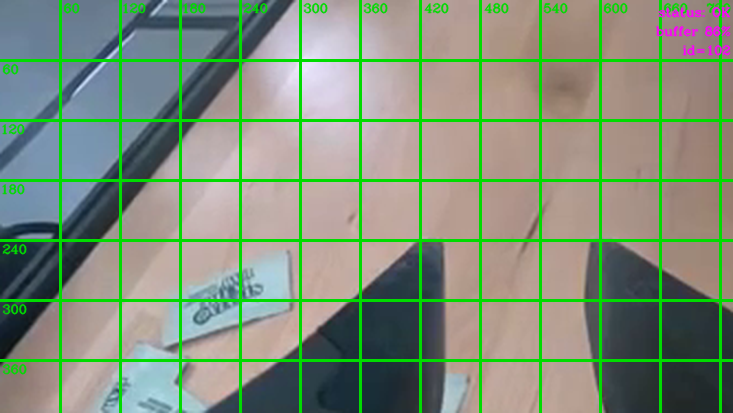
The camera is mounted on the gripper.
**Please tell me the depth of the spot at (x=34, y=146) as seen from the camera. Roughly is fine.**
2288 mm

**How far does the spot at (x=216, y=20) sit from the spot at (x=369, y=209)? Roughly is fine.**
2257 mm

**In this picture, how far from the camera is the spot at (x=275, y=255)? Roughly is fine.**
347 mm

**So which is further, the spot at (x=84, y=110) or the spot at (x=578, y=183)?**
The spot at (x=84, y=110)

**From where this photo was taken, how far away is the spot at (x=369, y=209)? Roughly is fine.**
346 mm

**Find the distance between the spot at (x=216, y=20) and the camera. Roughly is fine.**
2452 mm

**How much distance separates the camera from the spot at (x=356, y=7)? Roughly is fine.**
476 mm

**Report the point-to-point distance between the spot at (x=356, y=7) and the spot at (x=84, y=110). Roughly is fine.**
2057 mm

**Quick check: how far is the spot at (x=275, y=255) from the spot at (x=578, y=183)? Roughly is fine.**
146 mm

